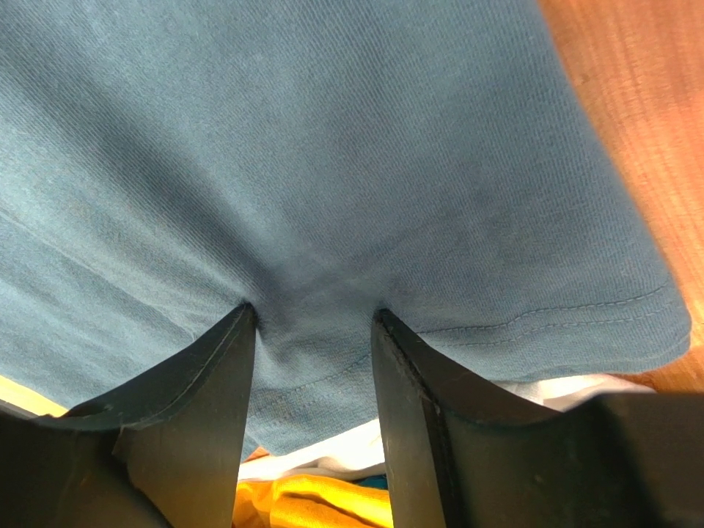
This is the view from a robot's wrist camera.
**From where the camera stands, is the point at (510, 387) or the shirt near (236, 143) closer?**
Of the shirt near (236, 143) and the point at (510, 387), the one nearer the lens is the shirt near (236, 143).

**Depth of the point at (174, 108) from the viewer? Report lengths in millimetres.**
The distance between the lens and the point at (174, 108) is 101 mm.

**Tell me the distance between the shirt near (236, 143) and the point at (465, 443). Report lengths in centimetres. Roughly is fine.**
The vector from the shirt near (236, 143) to the point at (465, 443) has a length of 8 cm.

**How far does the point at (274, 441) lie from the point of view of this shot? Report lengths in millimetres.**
The point at (274, 441) has a depth from the camera of 204 mm.

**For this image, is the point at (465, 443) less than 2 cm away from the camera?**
No

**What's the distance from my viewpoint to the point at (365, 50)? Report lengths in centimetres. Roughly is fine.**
The point at (365, 50) appears at a camera distance of 9 cm.

